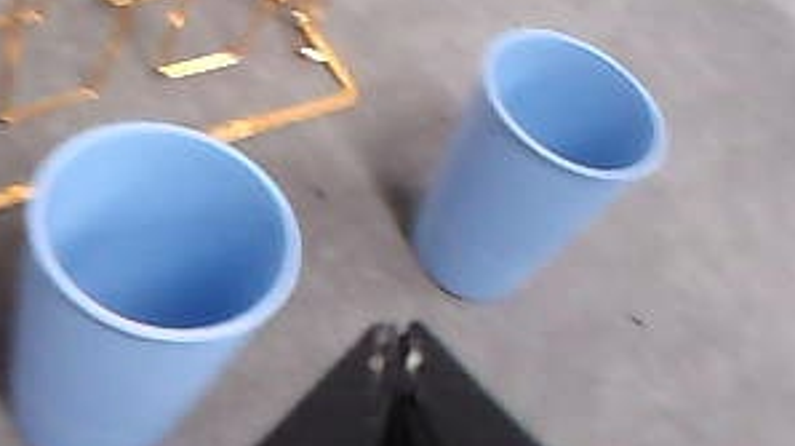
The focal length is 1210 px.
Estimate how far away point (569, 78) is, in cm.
51.8
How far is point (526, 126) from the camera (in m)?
0.535
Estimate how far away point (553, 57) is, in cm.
51.6
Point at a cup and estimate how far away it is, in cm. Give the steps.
Position in the image: (158, 257)
Edges: (12, 402), (236, 151)
Apparent size = sqrt((236 - 12)^2 + (402 - 151)^2) = 336 px
Physical size: about 11.1 cm
Depth = focal length * physical size / apparent size = 1210 * 11.1 / 336 = 40.0 cm
